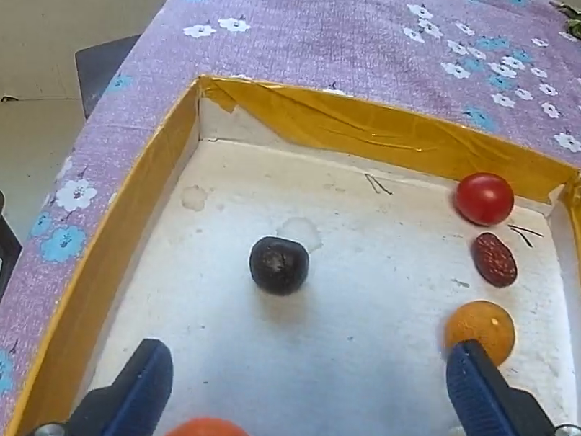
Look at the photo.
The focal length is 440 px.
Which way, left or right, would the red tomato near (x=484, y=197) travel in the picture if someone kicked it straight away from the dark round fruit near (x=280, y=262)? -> right
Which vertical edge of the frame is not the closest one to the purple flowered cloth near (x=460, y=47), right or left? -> left
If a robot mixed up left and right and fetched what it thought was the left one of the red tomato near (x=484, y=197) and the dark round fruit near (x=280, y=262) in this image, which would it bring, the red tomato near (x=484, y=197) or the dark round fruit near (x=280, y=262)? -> the red tomato
